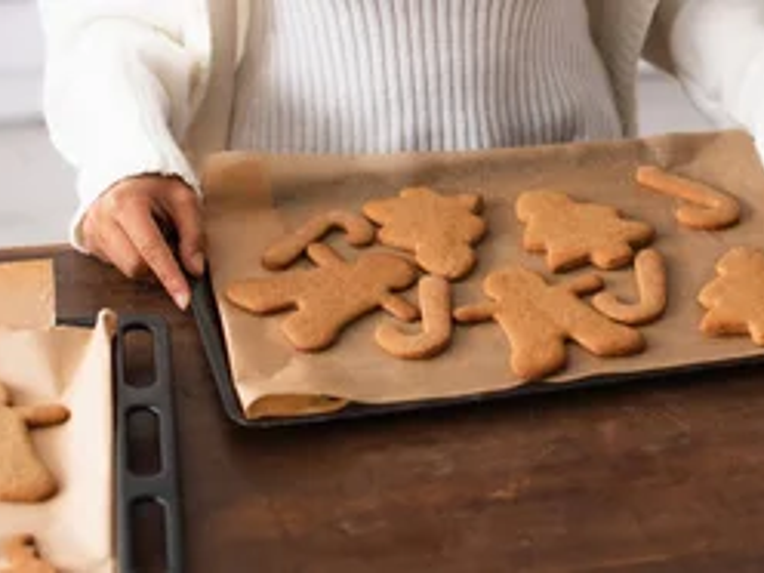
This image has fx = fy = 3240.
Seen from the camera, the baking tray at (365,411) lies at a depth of 187 centimeters.
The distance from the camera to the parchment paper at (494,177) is 214 centimeters.
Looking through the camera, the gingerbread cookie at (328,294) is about 198 centimeters away.
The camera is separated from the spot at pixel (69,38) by 224 centimeters.
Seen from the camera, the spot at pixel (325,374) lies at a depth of 190 centimeters.
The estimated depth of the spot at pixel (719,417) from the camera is 189 centimeters.
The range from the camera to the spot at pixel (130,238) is 202 centimeters.
